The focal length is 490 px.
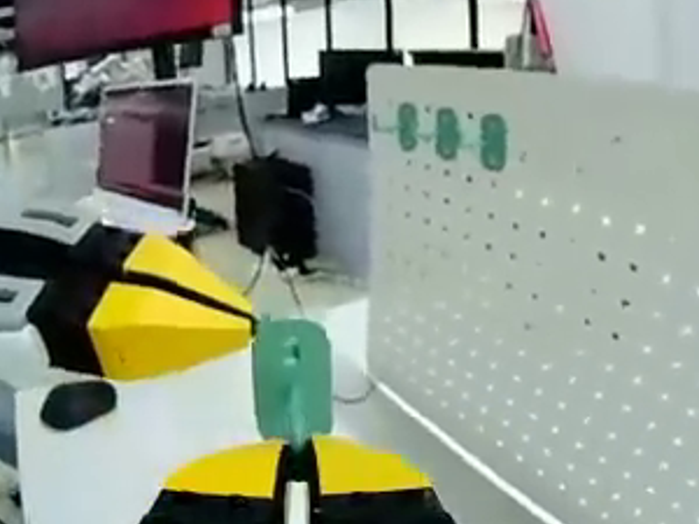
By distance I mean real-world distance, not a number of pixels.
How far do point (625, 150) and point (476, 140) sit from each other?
0.431 ft

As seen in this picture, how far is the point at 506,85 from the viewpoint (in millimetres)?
331

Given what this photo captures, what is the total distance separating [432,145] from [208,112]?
4.920 m

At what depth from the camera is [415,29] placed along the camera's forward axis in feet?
13.565

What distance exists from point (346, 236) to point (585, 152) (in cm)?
229.7

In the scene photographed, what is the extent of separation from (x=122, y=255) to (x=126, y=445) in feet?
1.352

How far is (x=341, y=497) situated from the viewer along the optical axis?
3.36 inches

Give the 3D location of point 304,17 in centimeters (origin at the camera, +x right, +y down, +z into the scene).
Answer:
(-47.0, -273.8, 503.2)

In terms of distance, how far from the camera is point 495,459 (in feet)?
1.433

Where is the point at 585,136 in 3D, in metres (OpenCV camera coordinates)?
(0.158, -0.078, 0.291)

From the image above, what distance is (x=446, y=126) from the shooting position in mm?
397

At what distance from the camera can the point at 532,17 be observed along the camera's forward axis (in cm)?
229.3

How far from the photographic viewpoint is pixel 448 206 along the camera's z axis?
0.420 m

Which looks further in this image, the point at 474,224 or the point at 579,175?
the point at 474,224

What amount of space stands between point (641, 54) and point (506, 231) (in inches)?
90.70

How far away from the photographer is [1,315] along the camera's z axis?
0.395 feet

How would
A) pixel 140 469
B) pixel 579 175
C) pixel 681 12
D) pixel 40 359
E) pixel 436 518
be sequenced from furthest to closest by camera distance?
pixel 681 12 > pixel 140 469 > pixel 579 175 > pixel 40 359 > pixel 436 518

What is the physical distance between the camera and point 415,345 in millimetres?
507

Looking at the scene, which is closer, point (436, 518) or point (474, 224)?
point (436, 518)

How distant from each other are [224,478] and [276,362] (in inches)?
2.23

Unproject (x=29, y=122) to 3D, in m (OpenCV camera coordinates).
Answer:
(-3.781, -1.596, 4.771)

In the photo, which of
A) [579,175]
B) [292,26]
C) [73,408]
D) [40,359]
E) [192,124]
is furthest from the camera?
[292,26]

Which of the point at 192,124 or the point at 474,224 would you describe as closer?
the point at 474,224
